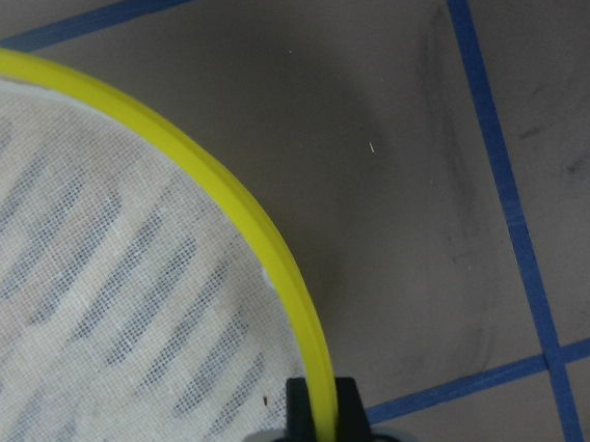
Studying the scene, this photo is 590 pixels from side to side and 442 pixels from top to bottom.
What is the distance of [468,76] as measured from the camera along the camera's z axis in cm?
24.5

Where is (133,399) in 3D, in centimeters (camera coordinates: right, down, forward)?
(-5.4, 6.0, 16.0)

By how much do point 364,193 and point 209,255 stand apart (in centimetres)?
11.5

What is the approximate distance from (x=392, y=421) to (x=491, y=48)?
0.20 meters

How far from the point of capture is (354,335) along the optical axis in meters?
0.25

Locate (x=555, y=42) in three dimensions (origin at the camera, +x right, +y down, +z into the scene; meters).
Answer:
(0.132, -0.091, 0.246)

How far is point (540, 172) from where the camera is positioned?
0.822ft

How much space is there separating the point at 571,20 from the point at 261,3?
0.16 m

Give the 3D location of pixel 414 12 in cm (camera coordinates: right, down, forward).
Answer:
(6.0, -10.4, 24.2)

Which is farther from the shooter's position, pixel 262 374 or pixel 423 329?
pixel 423 329

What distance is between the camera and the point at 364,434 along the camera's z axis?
0.12 meters

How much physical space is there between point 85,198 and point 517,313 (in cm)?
21.9

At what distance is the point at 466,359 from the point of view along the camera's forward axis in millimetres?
256

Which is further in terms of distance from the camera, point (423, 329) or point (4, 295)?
point (423, 329)

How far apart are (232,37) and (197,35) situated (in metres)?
0.02

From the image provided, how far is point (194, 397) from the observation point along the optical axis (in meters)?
0.16

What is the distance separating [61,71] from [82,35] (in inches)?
5.31

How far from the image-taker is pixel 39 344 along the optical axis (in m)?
0.16

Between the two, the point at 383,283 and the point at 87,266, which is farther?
the point at 383,283

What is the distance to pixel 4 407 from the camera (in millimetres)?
161

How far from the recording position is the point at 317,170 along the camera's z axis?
0.25 meters
